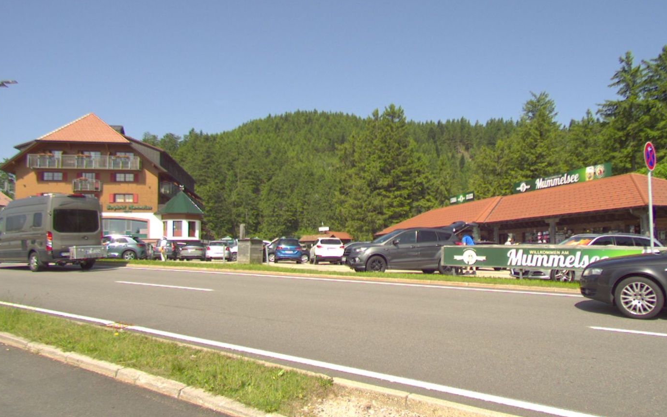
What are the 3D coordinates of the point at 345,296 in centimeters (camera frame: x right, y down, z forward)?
(27, 176, 991)

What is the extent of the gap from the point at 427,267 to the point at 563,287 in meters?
6.52

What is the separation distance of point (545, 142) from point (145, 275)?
6134cm

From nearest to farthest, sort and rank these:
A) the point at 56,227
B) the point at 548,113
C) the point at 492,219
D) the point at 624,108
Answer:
the point at 56,227 < the point at 492,219 < the point at 624,108 < the point at 548,113

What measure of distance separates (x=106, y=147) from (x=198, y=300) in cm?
6718

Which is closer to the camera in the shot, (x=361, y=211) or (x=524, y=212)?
(x=524, y=212)

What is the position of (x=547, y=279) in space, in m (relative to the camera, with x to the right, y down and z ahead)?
(5.50, 1.77, 12.10)

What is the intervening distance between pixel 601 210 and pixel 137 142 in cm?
6299

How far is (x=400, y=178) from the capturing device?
6705 cm

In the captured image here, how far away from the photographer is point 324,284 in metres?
12.6

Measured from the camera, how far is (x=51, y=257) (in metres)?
17.0

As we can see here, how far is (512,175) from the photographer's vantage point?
67159 mm

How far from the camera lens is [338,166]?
74.9m

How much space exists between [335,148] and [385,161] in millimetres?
12684

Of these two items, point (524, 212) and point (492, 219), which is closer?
point (524, 212)

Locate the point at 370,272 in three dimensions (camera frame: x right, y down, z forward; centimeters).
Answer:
(125, 208, 1615)

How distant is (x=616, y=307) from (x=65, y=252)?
1654 cm

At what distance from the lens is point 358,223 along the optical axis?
6331 cm

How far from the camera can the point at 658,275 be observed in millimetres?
6836

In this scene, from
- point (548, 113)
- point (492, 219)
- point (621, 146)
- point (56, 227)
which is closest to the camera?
point (56, 227)

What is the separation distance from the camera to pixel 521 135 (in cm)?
6698

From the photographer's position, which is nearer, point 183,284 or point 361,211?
point 183,284

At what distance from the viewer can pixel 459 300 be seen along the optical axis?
362 inches
